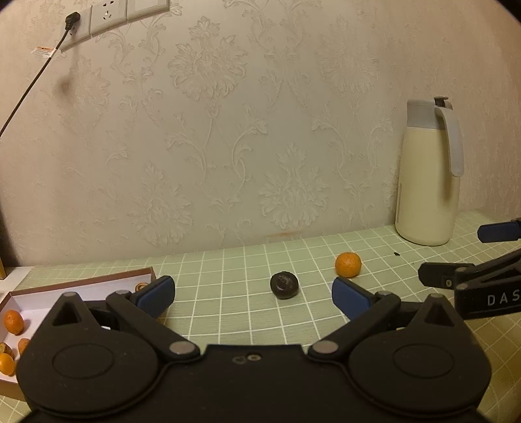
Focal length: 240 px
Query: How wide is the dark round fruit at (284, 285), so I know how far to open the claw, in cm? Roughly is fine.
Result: roughly 4 cm
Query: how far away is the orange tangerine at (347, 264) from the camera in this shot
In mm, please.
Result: roughly 331 mm
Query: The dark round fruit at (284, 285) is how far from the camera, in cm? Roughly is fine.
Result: roughly 31 cm
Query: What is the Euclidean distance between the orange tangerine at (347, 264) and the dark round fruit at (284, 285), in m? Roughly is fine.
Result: roughly 0.10 m
